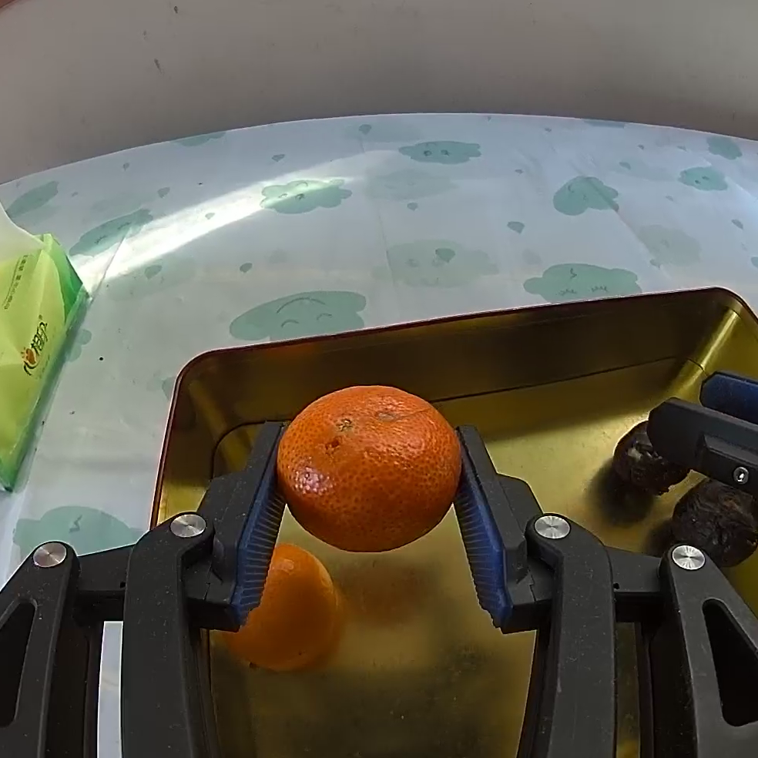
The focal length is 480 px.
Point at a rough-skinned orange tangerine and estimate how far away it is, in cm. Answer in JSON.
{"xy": [367, 466], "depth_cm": 8.9}
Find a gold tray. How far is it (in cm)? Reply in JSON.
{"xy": [418, 695], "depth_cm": 11.4}
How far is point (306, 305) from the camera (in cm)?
24.7
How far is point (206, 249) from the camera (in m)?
0.289
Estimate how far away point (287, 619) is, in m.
0.111
